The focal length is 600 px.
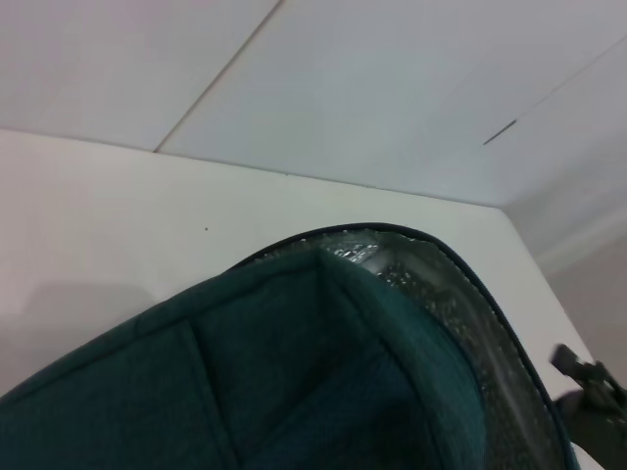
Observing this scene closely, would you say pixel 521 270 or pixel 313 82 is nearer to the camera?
pixel 313 82

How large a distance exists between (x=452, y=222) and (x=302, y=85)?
38.4cm

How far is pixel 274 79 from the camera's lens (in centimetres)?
42.6

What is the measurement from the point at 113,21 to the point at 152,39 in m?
0.027

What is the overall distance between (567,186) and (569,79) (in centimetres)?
37.1

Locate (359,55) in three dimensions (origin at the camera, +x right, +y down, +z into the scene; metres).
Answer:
(0.037, -0.133, 0.435)

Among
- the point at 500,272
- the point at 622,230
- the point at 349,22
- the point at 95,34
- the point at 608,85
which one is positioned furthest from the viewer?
the point at 622,230

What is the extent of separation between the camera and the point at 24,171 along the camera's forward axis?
1.177 ft

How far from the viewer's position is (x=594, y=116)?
0.710 m

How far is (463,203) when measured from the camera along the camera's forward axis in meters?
0.826

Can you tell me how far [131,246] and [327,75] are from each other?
18.9 centimetres

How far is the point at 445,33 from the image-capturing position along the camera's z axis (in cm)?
45.0

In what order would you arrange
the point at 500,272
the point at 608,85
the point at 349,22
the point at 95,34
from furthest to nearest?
the point at 500,272 → the point at 608,85 → the point at 349,22 → the point at 95,34

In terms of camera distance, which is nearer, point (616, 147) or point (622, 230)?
point (616, 147)

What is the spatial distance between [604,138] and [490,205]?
0.172 metres

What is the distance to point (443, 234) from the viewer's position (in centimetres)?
72.8

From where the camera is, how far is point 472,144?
65.4 centimetres

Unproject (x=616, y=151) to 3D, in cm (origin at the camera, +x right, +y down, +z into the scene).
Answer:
(44.1, -12.3, 86.0)

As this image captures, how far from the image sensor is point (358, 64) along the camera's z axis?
44.5 cm

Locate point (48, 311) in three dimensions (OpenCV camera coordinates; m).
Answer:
(-0.137, 0.039, 0.319)

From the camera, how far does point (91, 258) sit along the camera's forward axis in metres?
0.358

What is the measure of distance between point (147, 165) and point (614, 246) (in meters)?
1.278
